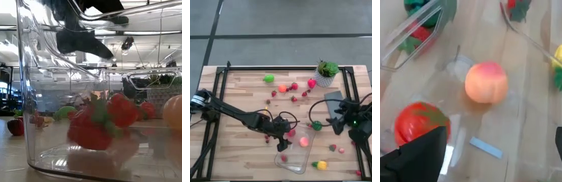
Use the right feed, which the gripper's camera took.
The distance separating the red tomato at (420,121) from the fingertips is 0.091 meters.
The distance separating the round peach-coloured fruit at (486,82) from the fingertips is 0.106 meters.
